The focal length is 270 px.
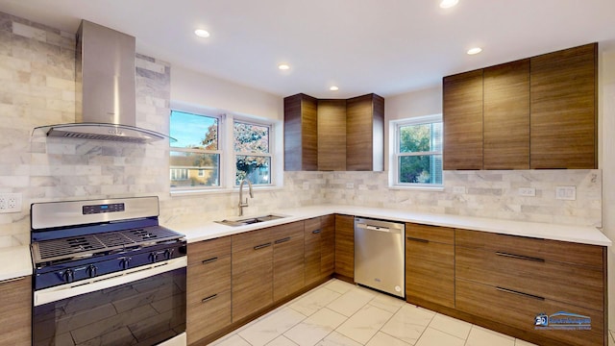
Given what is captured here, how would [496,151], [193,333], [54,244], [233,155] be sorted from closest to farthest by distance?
1. [54,244]
2. [193,333]
3. [496,151]
4. [233,155]

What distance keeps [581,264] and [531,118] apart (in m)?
1.24

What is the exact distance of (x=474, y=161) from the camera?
2.68m

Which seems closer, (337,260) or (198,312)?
(198,312)

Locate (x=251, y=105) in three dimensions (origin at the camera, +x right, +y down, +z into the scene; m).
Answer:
(-0.69, -0.83, 3.26)

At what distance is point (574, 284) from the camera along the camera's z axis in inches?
78.5

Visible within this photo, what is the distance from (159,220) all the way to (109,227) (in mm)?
420

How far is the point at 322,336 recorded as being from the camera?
7.39 feet

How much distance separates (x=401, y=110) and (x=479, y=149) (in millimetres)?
1184

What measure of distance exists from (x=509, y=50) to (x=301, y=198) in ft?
9.23

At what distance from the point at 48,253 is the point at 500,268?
324 cm

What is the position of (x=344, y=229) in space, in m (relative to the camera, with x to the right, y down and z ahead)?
(0.46, 0.70, 3.33)

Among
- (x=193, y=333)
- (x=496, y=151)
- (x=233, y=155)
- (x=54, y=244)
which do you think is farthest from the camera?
(x=233, y=155)

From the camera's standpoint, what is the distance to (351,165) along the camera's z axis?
3.64 metres

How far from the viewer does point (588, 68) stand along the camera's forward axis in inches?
84.6

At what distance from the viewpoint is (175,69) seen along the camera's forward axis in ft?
8.43

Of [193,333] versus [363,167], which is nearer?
[193,333]

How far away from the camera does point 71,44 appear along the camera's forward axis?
199cm

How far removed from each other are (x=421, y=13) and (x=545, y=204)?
7.22ft

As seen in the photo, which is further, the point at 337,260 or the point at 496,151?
the point at 337,260

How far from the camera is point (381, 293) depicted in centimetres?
303

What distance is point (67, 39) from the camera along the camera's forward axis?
6.47ft

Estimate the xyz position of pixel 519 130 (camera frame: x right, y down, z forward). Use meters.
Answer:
(1.95, -0.39, 2.44)
